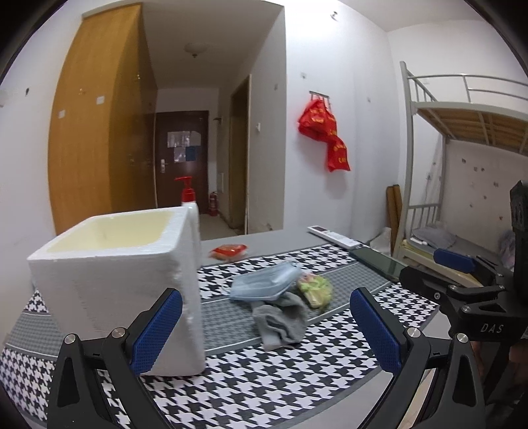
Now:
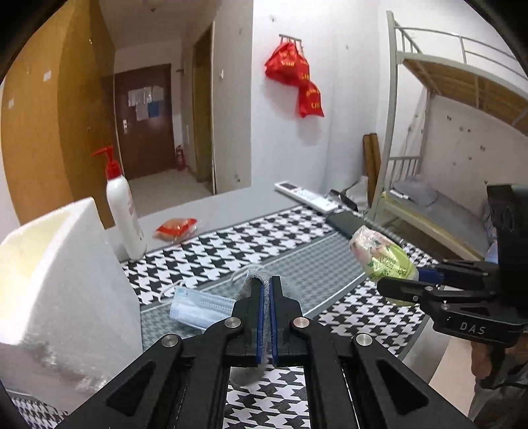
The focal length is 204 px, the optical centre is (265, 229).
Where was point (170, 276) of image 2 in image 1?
[226, 282]
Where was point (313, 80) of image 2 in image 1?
[340, 135]
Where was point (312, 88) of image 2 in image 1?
[339, 143]
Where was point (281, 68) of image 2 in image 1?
[312, 124]
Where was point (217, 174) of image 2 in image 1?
[249, 222]
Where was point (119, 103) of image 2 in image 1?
[159, 142]
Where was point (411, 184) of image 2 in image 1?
[430, 230]
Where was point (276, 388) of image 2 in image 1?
[312, 356]
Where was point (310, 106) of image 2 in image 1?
[337, 161]
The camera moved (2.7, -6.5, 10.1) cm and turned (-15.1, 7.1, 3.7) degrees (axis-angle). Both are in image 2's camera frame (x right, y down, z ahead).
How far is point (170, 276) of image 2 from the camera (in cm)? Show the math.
Match in image 1: (226, 282)
Lens distortion: too large to triangulate
Depth ≈ 28.5 cm
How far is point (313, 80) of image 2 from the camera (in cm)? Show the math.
Match in image 1: (340, 135)
Lens distortion: too large to triangulate
Depth ≈ 123.9 cm
